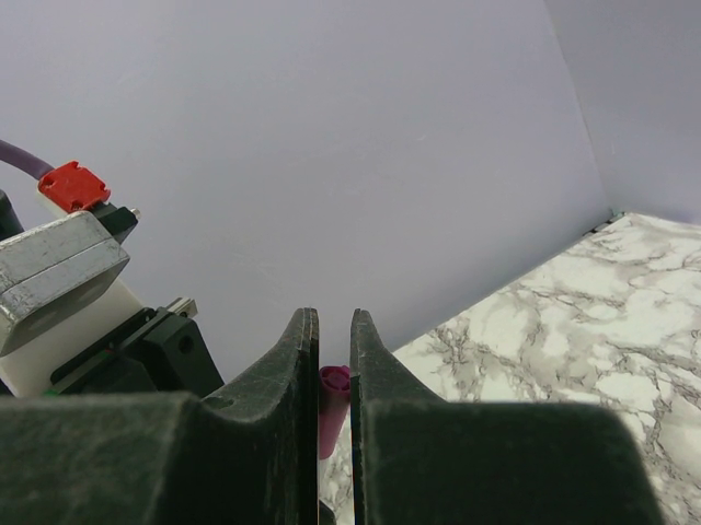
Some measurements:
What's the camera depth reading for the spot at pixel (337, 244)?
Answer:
641 mm
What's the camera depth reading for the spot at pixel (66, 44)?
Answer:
497 mm
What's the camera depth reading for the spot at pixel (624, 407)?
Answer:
402 mm
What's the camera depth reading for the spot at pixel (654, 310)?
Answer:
483 mm
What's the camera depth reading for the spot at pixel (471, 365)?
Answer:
553 mm
